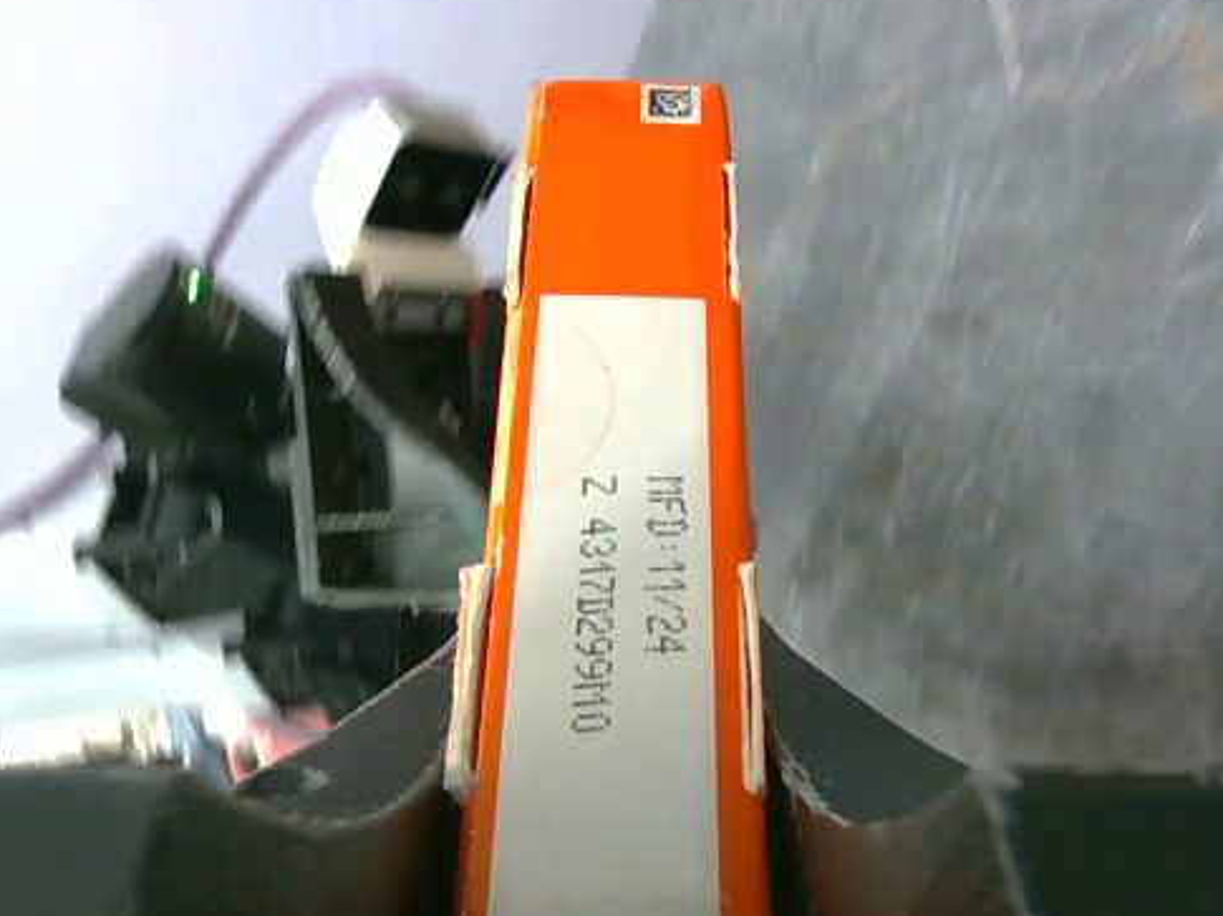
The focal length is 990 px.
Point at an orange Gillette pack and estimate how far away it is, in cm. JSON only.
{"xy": [603, 750], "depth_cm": 7.4}
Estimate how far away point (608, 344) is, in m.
0.094
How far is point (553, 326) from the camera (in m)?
0.096
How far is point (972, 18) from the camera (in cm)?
34.0
